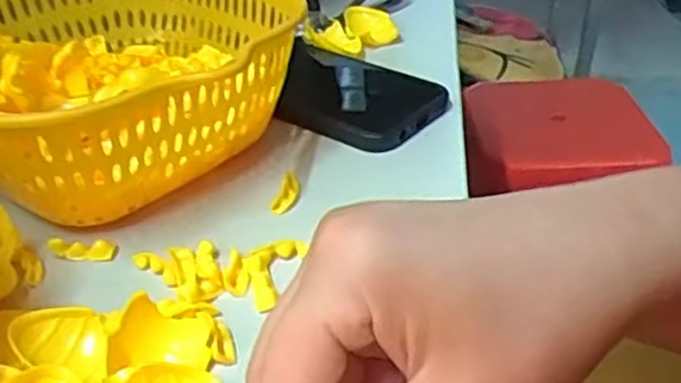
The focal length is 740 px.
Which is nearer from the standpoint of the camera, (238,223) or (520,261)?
(520,261)

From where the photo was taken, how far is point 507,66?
1.753 meters

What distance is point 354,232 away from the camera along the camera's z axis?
0.192m

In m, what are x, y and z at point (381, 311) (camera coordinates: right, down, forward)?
(0.010, 0.030, 0.185)

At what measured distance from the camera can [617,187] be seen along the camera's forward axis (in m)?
0.212

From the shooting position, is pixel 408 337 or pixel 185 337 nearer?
pixel 408 337

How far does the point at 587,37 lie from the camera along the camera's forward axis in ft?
6.665

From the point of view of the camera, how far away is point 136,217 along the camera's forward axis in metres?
0.368

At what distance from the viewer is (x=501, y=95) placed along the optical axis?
113.3 cm

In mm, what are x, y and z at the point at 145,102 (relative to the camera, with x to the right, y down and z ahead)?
(-83, -38, 319)

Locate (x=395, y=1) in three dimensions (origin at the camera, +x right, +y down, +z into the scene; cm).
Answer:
(4.5, -15.5, 60.5)

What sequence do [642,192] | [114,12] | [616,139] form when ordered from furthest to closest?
[616,139]
[114,12]
[642,192]

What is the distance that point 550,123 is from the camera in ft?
3.569

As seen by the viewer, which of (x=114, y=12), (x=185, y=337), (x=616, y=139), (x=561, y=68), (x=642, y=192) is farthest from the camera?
(x=561, y=68)

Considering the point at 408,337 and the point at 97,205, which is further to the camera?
the point at 97,205

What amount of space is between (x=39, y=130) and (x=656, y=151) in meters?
0.932

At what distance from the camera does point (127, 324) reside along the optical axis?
11.14 inches

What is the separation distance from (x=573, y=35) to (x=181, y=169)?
1832 millimetres

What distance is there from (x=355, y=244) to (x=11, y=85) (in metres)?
0.225

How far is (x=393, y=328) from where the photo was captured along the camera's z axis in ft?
0.614

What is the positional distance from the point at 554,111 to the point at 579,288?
0.967m

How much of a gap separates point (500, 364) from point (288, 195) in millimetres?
210

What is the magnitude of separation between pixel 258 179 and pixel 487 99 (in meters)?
0.761
